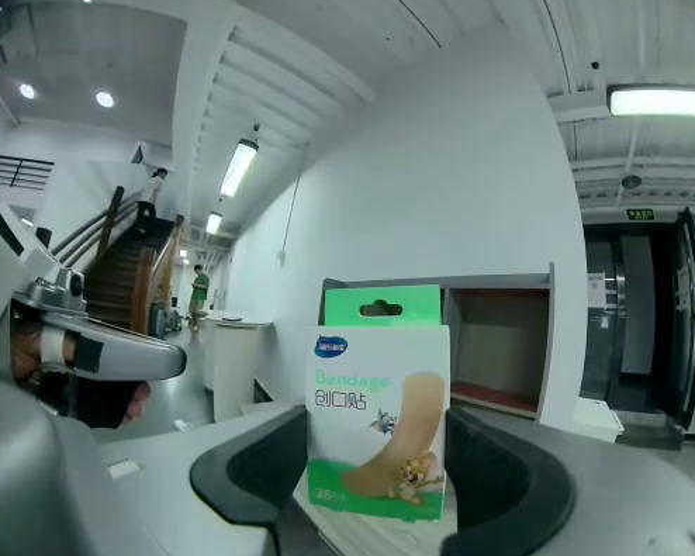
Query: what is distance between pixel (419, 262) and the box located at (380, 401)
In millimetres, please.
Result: I get 726 mm.
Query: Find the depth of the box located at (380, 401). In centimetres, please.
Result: Maybe 8 cm.
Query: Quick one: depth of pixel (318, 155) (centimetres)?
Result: Looks like 181 cm.
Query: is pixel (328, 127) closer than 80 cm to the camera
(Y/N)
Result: N
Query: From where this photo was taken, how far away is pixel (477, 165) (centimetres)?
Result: The camera is 64 cm from pixel (477, 165).
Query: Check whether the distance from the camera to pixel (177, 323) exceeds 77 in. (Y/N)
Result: Y
